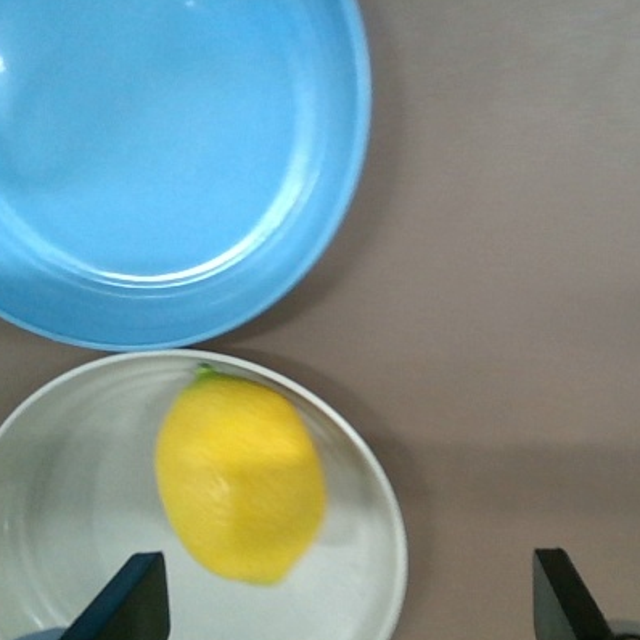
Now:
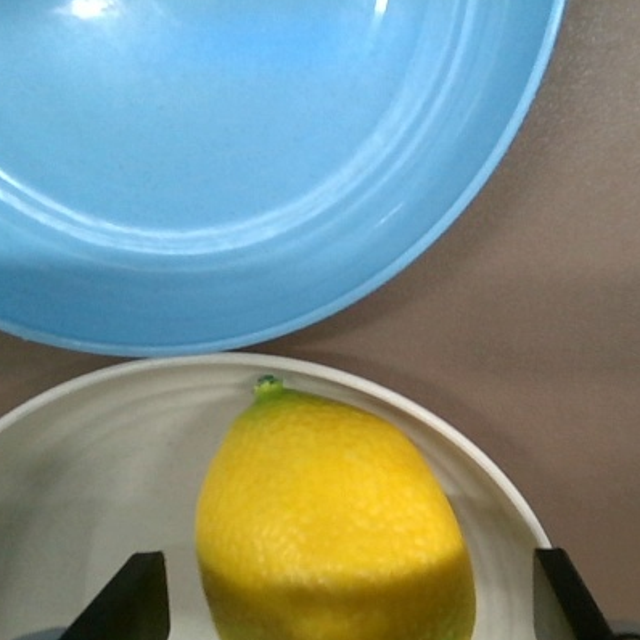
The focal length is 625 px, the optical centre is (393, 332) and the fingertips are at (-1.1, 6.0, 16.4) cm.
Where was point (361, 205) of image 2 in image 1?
[256, 259]
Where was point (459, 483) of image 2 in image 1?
[323, 430]
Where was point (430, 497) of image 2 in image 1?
[291, 436]
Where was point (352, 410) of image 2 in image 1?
[253, 385]
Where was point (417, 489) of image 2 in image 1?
[283, 431]
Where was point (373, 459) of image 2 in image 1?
[256, 411]
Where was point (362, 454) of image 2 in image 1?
[249, 409]
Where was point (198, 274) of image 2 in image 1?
[159, 301]
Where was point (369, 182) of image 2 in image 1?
[262, 244]
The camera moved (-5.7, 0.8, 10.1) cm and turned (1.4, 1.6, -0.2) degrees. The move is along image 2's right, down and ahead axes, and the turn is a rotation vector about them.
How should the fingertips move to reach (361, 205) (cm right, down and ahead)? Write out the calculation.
In image 1: (256, 259)
Lens distortion: small
Without the rotation = (256, 259) rotated by (-1.4, -1.6, 0.2) degrees = (238, 274)
Parallax in x = 238 - 361 = -123 px
Pixels from centre = 238 - 393 = -155 px
Depth = (focal length × move right - pixels from centre × move ahead) / parallax = (625 × (-5.7) - (-155) × 10.1) / (-123) = (-3562.5 - (-1565.5)) / (-123) = -1997 / (-123) = 16.2 cm
Right of the camera = (x - centre x) × depth / focal length = (361 - 393) × 16.2 / 625 = -0.8 cm
Down from the camera = (y - centre y) × depth / focal length = (205 - 332) × 16.2 / 625 = -3.3 cm
Offset = (right, down, depth) - fingertips = (-0.8, -3.3, 16.2) - (-1.1, 6.0, 16.4) = (0.3, -9.3, -0.2) cm
Between the fingers? no
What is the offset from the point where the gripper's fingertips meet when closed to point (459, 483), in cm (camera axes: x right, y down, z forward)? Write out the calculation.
In image 1: (323, 430)
Lens distortion: small
Without the rotation = (323, 430) rotated by (-1.4, -1.6, 0.2) degrees = (305, 446)
Parallax in x = 305 - 459 = -154 px
Pixels from centre = 305 - 393 = -88 px
Depth = (focal length × move right - pixels from centre × move ahead) / parallax = (625 × (-5.7) - (-88) × 10.1) / (-154) = (-3562.5 - (-888.8)) / (-154) = -2673.7 / (-154) = 17.4 cm
Right of the camera = (x - centre x) × depth / focal length = (459 - 393) × 17.4 / 625 = 1.8 cm
Down from the camera = (y - centre y) × depth / focal length = (483 - 332) × 17.4 / 625 = 4.2 cm
Offset = (right, down, depth) - fingertips = (1.8, 4.2, 17.4) - (-1.1, 6.0, 16.4) = (2.9, -1.8, 1.0) cm
Between the fingers? maybe
